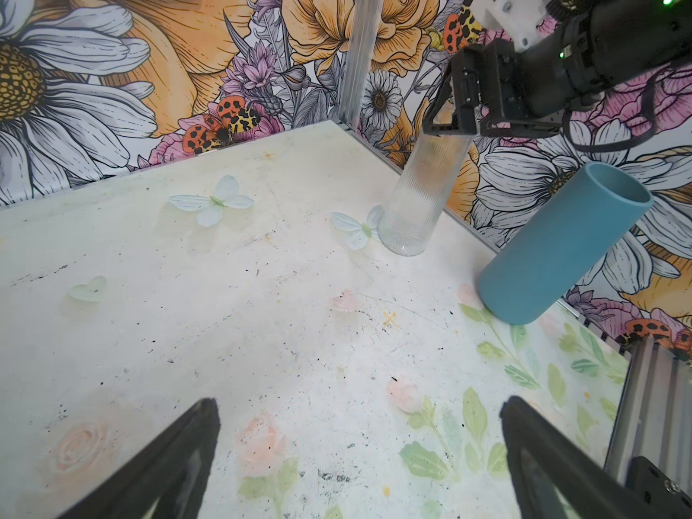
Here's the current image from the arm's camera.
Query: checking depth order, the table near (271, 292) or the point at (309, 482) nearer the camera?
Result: point at (309, 482)
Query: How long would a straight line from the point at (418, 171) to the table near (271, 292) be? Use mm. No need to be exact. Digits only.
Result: 248
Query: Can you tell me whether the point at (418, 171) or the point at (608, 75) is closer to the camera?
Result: point at (608, 75)
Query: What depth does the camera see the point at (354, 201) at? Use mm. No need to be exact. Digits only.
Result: 527
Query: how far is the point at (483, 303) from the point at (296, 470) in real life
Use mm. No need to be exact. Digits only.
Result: 327
